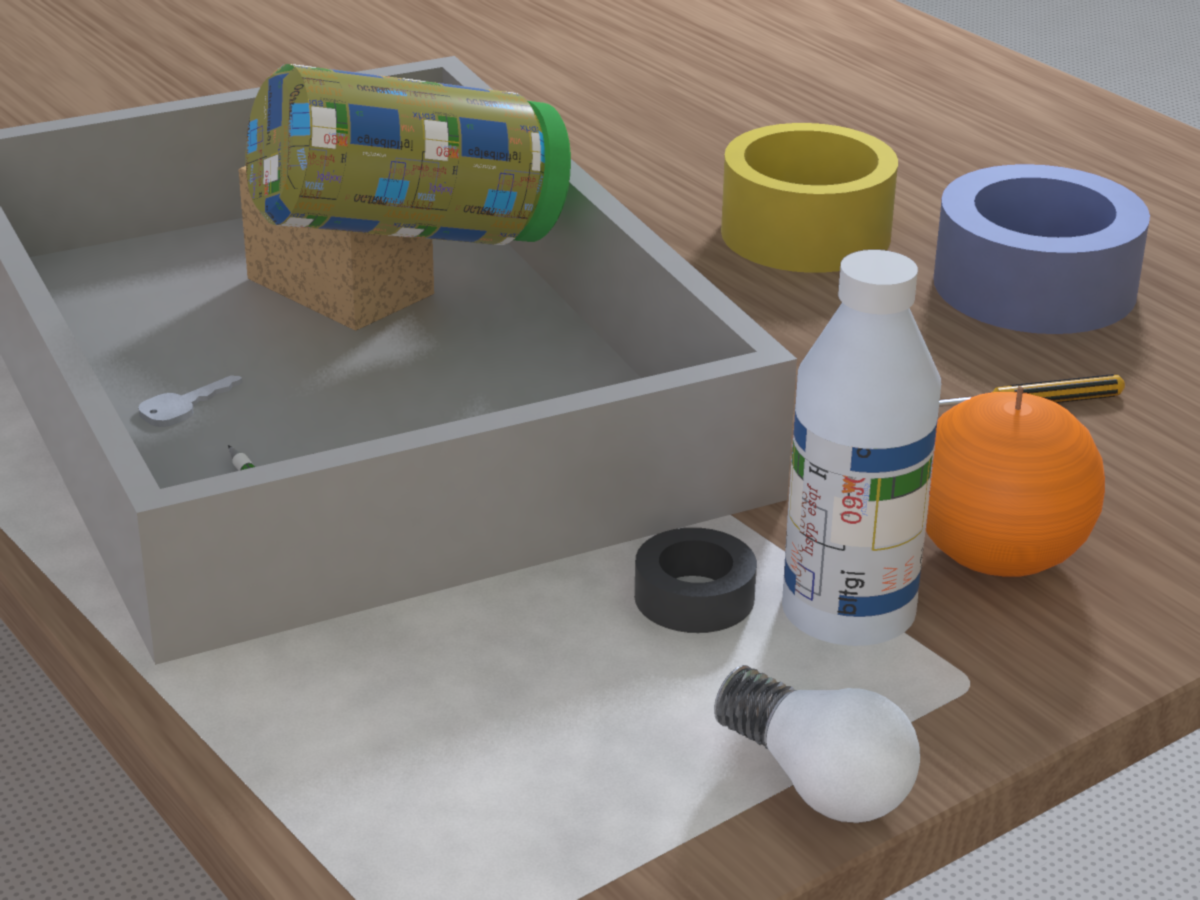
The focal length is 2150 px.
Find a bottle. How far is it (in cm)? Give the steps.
Location: (862, 461)
Endpoints: (843, 644), (882, 250)
Size in pixels = √((882 − 843)² + (644 − 250)²) = 396 px
Physical size ≈ 16.9 cm
Depth = focal length × physical size / size in pixels = 2150 × 16.9 / 396 = 91.8 cm
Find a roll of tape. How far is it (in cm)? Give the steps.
Location: (807, 212)
Endpoints: (723, 191), (893, 203)
Size in pixels = √((893 − 723)² + (203 − 191)²) = 170 px
Physical size ≈ 9.5 cm
Depth = focal length × physical size / size in pixels = 2150 × 9.5 / 170 = 120.1 cm
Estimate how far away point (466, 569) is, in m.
0.936
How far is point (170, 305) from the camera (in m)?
1.150
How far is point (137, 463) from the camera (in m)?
0.880
